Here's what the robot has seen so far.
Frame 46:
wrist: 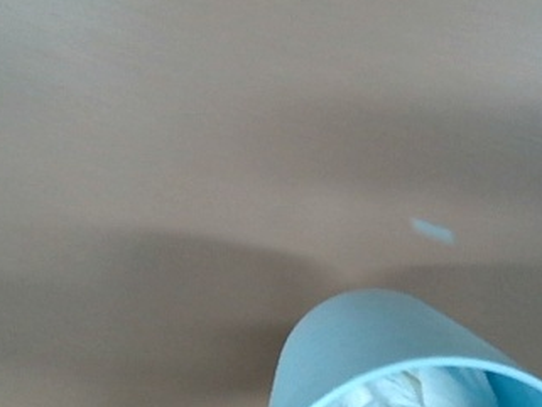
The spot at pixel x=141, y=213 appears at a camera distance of 23.9 cm.
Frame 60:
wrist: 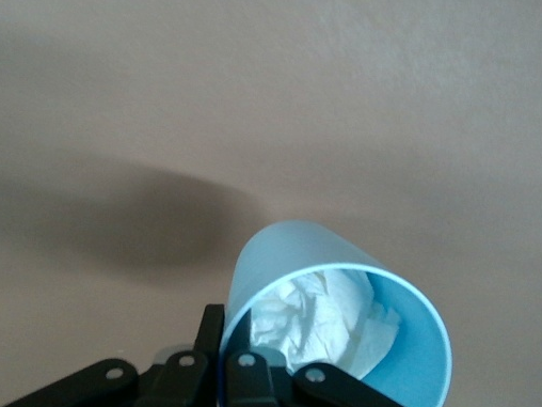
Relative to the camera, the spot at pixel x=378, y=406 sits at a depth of 10.1 cm.
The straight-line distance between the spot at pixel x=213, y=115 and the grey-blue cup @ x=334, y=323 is 12.8 cm.
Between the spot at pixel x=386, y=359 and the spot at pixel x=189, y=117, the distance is 15.7 cm.
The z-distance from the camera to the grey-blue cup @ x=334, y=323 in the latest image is 18.3 cm.
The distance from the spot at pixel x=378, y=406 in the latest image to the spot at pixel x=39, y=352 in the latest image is 24.8 cm.
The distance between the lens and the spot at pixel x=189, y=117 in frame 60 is 23.0 cm.
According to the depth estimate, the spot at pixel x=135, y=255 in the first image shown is 24.3 cm from the camera.
